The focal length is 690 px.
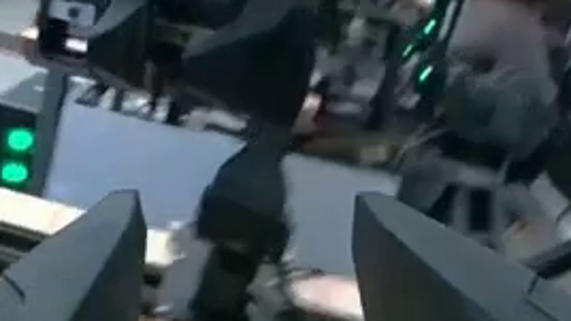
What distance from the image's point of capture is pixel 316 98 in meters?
0.332

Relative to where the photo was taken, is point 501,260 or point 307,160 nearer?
point 501,260

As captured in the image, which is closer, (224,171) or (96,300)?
(96,300)

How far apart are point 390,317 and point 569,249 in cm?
62.4

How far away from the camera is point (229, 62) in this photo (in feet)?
0.921

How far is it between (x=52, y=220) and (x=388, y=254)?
0.752 metres

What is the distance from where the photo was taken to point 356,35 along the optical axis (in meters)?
0.333

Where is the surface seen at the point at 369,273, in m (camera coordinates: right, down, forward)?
(0.011, 0.016, 0.101)

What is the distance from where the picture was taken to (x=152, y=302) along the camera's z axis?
2.267ft

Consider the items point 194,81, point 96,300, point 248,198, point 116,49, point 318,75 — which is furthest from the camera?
point 248,198

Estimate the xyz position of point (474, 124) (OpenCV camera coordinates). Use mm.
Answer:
(507, -103, 1964)

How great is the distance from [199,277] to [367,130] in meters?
0.395

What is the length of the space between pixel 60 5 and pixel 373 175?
1.454 metres

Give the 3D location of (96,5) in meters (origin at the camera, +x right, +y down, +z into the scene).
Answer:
(-0.098, -0.080, 0.344)

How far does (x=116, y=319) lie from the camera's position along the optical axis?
0.082 metres

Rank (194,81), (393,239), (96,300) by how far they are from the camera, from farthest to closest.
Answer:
(194,81) > (393,239) > (96,300)

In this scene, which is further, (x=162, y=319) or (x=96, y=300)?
(x=162, y=319)

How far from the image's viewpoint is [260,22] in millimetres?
301

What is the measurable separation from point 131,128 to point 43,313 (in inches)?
62.70

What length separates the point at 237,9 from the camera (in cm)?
33.4

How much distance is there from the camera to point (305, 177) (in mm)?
1760

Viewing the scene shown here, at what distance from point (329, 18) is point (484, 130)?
1730 millimetres

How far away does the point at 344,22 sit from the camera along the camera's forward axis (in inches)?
13.06
